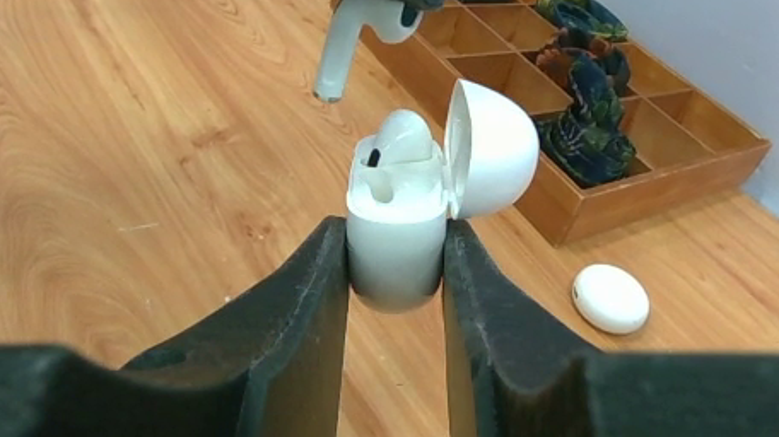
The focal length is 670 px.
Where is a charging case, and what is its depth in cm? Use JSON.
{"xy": [402, 198], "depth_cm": 12.8}
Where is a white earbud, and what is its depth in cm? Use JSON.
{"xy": [364, 5], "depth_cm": 13.0}
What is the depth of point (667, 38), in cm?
67.8
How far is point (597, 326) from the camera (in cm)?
41.2
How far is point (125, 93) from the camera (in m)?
0.469
